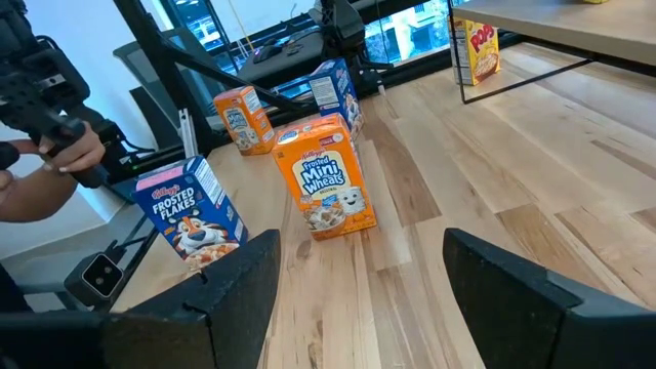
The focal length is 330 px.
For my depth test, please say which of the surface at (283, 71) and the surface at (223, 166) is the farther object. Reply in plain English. The surface at (283, 71) is the more distant one.
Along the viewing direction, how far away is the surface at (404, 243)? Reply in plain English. The camera is 33.0 cm from the surface at (404, 243).
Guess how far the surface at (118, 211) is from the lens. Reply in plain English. That's 300.0 cm.
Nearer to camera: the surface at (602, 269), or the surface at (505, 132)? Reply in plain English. The surface at (602, 269), it seems.
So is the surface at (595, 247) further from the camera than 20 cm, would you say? yes
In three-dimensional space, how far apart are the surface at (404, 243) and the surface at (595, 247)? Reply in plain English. ~15.3 cm
